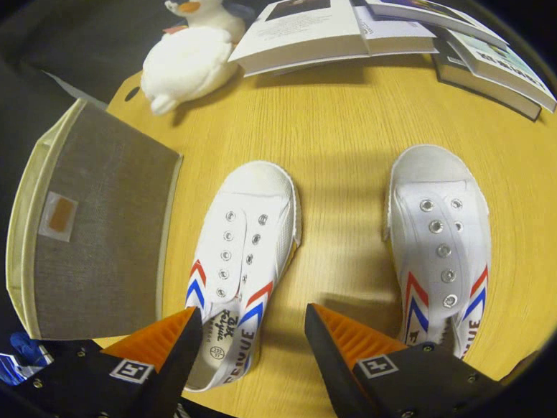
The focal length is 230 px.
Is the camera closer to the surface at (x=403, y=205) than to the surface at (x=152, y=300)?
Yes.

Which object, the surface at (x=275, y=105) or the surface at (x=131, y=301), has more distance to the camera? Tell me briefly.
The surface at (x=275, y=105) is farther.

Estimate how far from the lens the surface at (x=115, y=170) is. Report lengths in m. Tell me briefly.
About 0.199 m.

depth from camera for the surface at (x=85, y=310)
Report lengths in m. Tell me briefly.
I'd estimate 0.146 m.

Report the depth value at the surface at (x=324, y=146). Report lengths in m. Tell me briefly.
Roughly 0.235 m.

